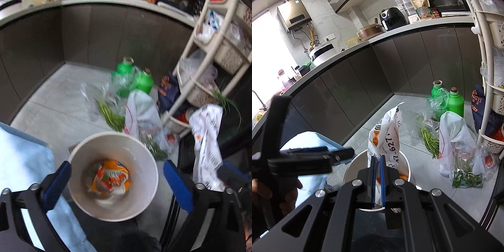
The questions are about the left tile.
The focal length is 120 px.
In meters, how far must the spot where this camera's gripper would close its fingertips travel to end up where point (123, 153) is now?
0.211

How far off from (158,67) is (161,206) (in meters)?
1.095

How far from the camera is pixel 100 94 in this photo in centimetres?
82.8

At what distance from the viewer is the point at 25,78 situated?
2.137 feet

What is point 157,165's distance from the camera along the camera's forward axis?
2.513ft

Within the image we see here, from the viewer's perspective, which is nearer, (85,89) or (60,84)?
(85,89)

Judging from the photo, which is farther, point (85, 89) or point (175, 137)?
point (175, 137)

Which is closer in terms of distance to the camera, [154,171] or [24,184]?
[24,184]

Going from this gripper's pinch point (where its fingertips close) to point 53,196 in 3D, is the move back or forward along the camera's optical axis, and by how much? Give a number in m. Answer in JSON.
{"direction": "back", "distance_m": 0.064}

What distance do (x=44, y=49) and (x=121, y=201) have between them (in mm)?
1228

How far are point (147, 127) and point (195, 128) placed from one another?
2.276 ft

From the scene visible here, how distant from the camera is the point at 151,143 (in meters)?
0.783

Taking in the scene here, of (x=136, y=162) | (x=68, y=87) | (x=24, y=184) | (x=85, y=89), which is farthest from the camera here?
(x=68, y=87)

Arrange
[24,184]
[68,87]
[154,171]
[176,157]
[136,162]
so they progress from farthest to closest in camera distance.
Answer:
[68,87] → [176,157] → [136,162] → [154,171] → [24,184]

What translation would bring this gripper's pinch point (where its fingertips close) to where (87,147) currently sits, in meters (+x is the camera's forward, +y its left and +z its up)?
(0.133, 0.081, -0.009)

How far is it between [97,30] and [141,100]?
0.761 m

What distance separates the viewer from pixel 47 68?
875 mm

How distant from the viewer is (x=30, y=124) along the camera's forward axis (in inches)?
27.14

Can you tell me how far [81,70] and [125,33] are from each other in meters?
0.614

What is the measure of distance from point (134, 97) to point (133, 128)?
0.190m

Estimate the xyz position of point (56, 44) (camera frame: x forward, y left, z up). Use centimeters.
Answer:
(82.7, 66.6, 82.1)

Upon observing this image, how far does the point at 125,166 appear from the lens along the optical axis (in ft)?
1.301

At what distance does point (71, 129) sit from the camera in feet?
2.469

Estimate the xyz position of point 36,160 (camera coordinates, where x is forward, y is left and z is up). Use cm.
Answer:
(13.2, 12.9, -4.9)

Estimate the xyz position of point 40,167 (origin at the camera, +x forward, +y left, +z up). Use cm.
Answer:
(12.9, 12.1, -5.9)

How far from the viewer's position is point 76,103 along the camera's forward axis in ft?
2.860

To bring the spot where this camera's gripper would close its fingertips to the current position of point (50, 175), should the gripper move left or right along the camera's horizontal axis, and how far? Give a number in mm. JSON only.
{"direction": "left", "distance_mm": 53}
